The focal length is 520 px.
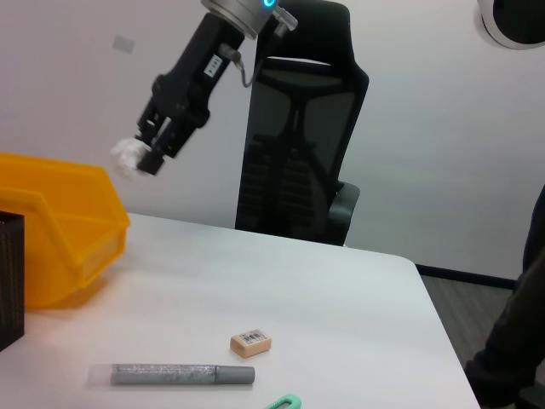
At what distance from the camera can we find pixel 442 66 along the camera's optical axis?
2553mm

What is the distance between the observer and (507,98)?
2605mm

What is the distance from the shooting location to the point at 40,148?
824 mm

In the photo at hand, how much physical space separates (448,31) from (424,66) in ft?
0.630

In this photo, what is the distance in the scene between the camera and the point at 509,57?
2549mm

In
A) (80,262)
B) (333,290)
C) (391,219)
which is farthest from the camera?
(391,219)

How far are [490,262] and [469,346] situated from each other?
74.8cm

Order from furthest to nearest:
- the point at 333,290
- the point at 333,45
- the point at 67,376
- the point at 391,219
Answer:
the point at 391,219 > the point at 333,45 > the point at 333,290 > the point at 67,376

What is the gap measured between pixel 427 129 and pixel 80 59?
7.080 feet

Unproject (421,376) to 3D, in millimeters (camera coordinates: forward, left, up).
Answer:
(474, -140, -154)

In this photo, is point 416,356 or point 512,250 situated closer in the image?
point 416,356

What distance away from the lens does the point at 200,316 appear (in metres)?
0.525

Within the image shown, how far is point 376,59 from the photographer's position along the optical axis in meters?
2.536

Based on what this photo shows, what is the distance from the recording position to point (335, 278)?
2.203 ft

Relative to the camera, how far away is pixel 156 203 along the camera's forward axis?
857mm

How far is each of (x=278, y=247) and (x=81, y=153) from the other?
1.149 feet

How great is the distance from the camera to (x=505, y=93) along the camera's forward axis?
259.6 centimetres

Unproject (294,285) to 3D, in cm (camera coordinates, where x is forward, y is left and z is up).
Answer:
(63.3, -3.4, -9.6)

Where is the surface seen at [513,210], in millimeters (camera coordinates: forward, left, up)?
(2780, -1312, -25)

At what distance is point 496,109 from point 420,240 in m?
0.770

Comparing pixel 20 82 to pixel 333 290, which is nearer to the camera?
pixel 333 290

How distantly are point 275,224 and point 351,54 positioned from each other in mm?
602
